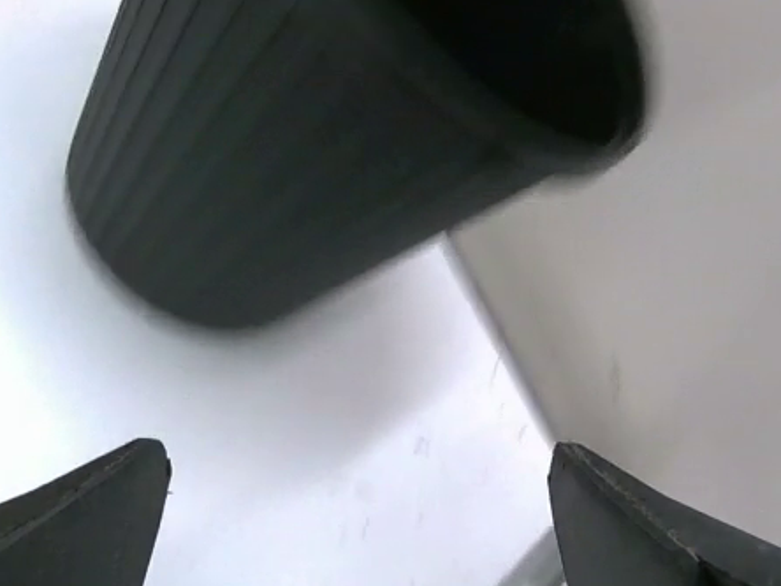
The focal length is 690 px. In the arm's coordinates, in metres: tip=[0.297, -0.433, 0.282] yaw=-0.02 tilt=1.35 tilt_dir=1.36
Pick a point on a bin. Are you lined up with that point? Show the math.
Bin: at (299, 111)
Going straight down, the gripper lands at: (18, 571)
Error right in the image ≈ 0.016 m
Error up in the image ≈ 0.147 m
Image right, in the arm's axes = (cos(yaw), sin(yaw)) = (cos(-0.02), sin(-0.02)) = (1.000, -0.020)
Image up, in the arm's axes = (-sin(yaw), cos(yaw)) = (0.020, 1.000)
Move = error right × image right + error up × image up = 0.016 × (1.000, -0.020) + 0.147 × (0.020, 1.000) = (0.019, 0.147) m
Target = tip + move = (0.297, -0.433) + (0.019, 0.147) = (0.316, -0.286) m
Length of the move = √(0.019² + 0.147²) = 0.148 m
Lined up (within 0.02 m)? 0.148 ≥ 0.02, so no
